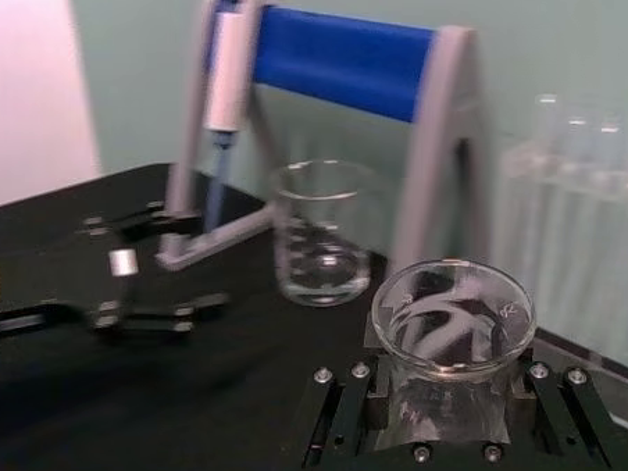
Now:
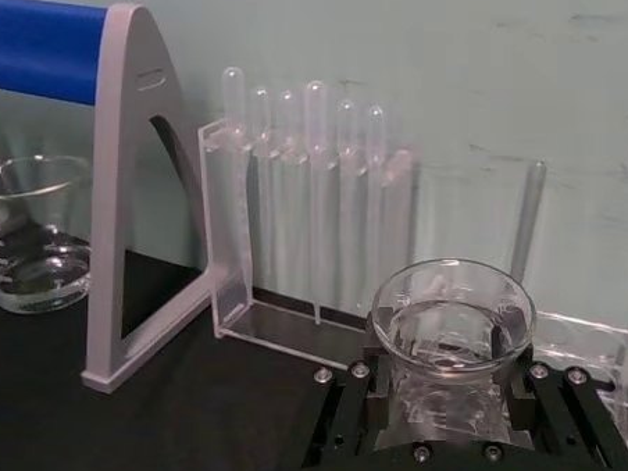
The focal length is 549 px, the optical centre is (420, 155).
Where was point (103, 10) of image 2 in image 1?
[430, 32]
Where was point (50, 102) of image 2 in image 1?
[332, 110]
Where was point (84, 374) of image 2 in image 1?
hidden
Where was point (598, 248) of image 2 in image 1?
out of view
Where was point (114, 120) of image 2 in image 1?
[433, 139]
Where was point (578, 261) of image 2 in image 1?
out of view
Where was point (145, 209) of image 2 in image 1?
hidden
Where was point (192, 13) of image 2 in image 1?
[491, 34]
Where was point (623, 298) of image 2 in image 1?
out of view
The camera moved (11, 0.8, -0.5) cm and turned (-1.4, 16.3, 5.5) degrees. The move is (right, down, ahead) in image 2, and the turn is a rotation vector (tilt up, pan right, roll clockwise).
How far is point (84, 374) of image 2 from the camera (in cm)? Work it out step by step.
Match in image 1: hidden, so can't triangulate
Depth by eye ≈ 39.9 cm
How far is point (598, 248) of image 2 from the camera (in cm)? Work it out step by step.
Match in image 1: out of view, so can't triangulate
Depth by eye ≈ 40.5 cm
